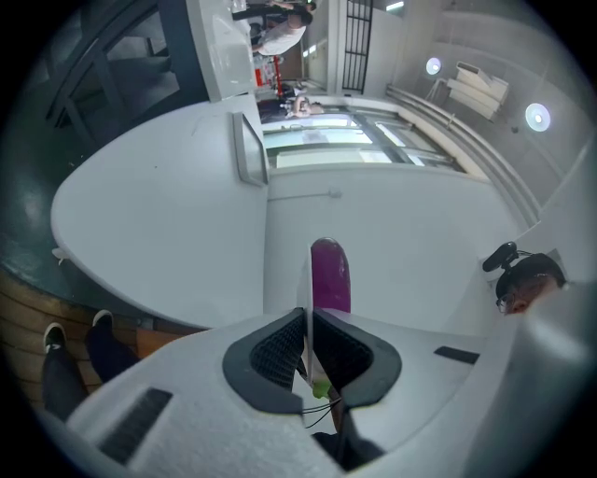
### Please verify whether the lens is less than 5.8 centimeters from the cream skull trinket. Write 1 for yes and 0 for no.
I can't spot any cream skull trinket.

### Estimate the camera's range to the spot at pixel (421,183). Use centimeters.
111.4 centimeters

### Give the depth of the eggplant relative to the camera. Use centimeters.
12.8 centimeters

